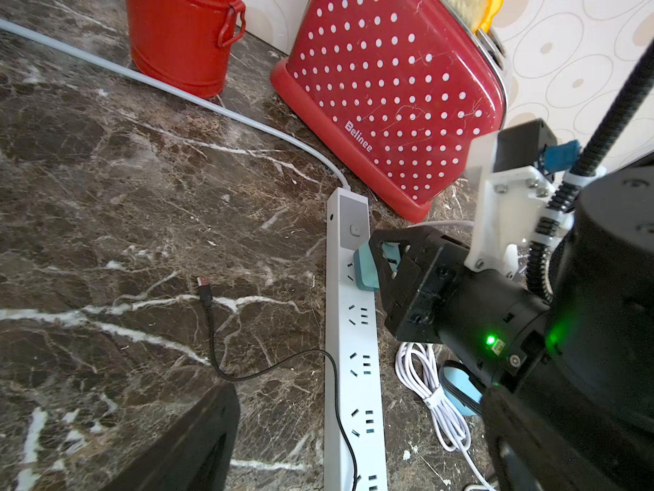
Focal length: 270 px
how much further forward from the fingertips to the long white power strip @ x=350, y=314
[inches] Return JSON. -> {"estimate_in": 5.7}
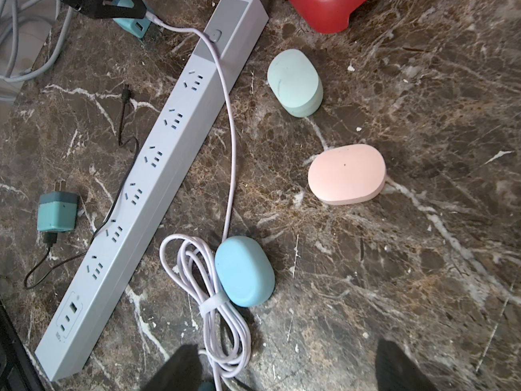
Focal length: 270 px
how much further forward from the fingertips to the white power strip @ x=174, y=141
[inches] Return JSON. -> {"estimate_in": 8.2}
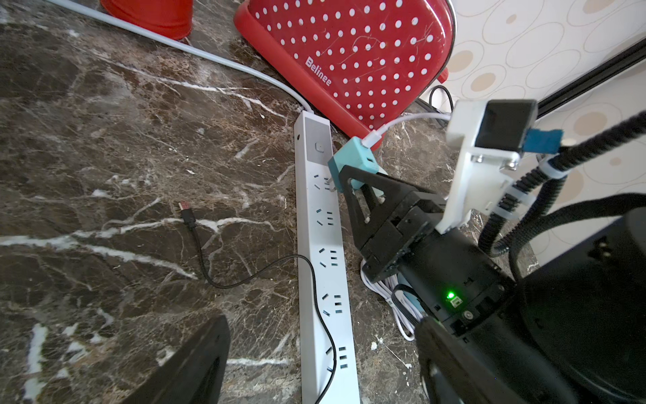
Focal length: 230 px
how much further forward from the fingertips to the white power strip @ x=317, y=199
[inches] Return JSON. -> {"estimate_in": 6.6}
